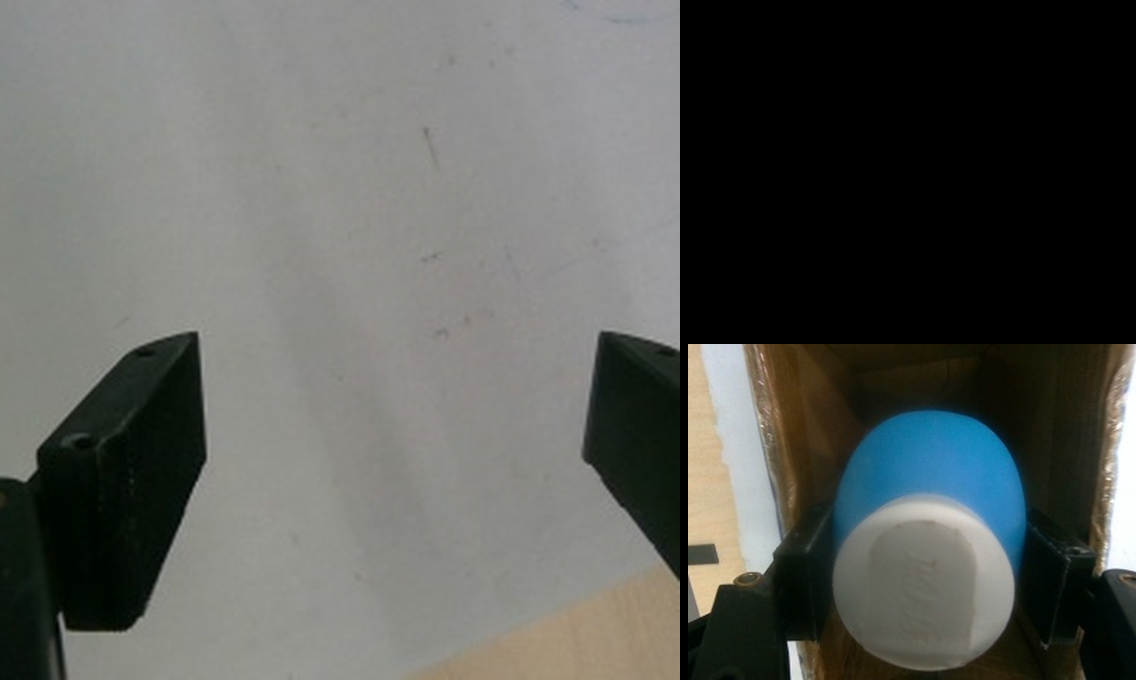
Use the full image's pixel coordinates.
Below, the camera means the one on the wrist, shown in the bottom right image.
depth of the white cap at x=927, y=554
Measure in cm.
6.7
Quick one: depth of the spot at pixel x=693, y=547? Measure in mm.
286
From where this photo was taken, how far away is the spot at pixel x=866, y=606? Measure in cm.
7.0
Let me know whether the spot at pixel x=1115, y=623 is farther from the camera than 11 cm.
No.
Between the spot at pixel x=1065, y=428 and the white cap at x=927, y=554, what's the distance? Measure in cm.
8.3
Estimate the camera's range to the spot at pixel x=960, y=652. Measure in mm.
72
